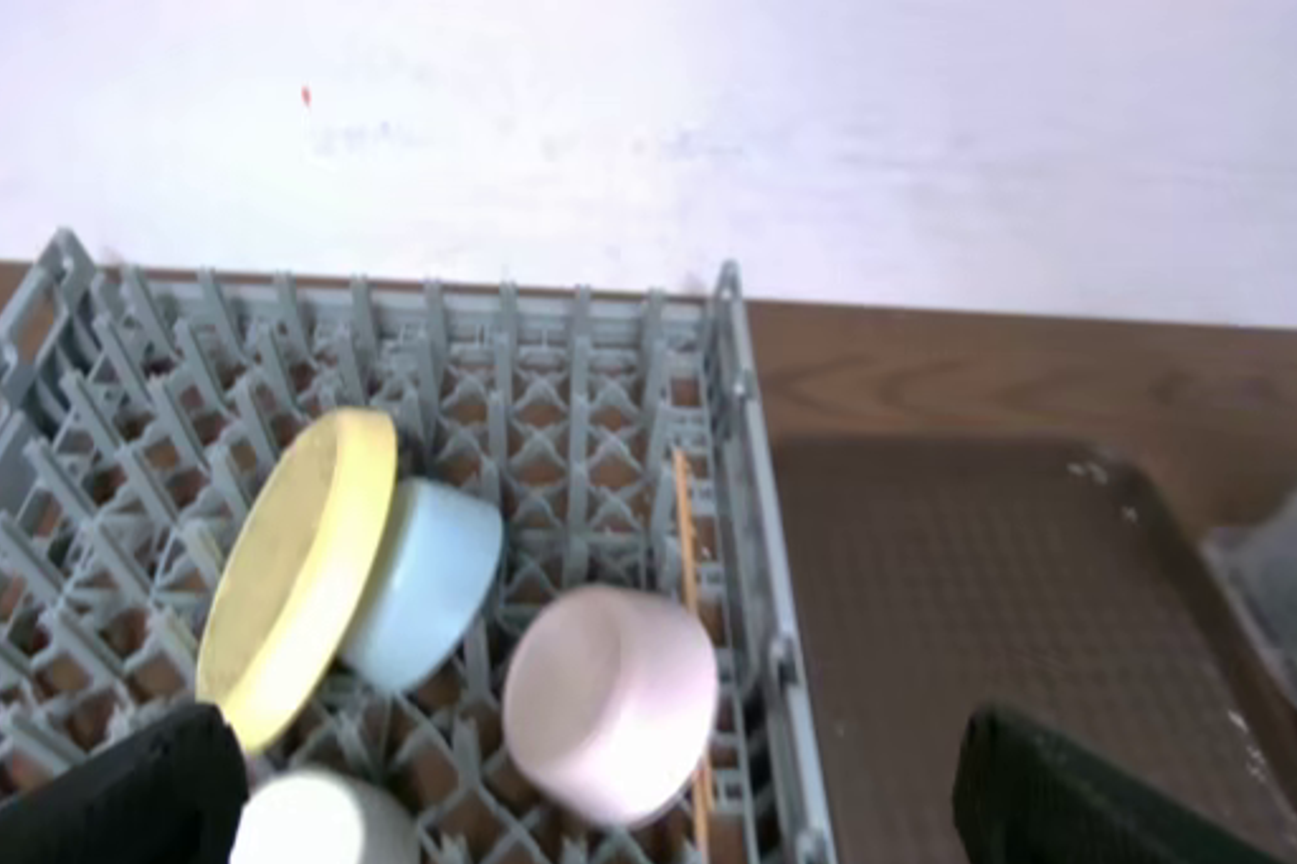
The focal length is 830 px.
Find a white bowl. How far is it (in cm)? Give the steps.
Pixel: (611, 695)
Edges: (573, 809), (644, 595)
Span in pixels = √((644 − 573)² + (809 − 595)²) = 225 px
Real span ≈ 10.4 cm
Depth = focal length × real span / span in pixels = 830 × 10.4 / 225 = 38.4 cm
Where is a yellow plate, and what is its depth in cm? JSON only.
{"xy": [312, 530], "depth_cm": 37.8}
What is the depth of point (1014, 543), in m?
0.575
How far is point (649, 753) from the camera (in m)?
0.370
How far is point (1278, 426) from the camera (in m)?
0.656
